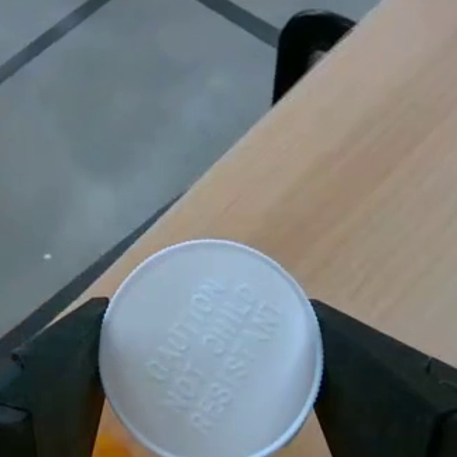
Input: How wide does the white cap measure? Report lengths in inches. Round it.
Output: Somewhere near 2 inches.
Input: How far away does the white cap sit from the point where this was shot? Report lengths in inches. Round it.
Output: Around 4 inches.
